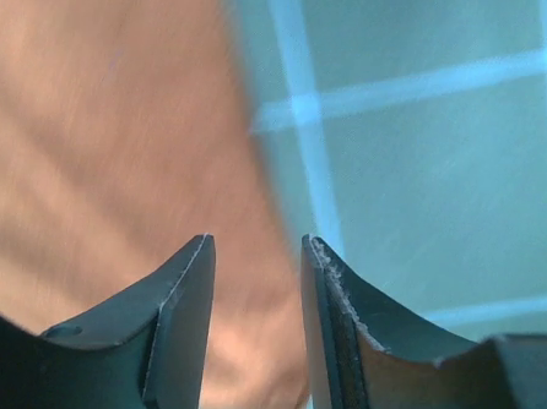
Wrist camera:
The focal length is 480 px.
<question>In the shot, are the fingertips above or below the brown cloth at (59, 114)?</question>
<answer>Below</answer>
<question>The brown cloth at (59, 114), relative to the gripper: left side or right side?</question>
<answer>Left</answer>
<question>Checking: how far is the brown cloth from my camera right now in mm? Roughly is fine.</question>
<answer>212mm</answer>
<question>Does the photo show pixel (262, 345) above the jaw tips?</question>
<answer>No</answer>
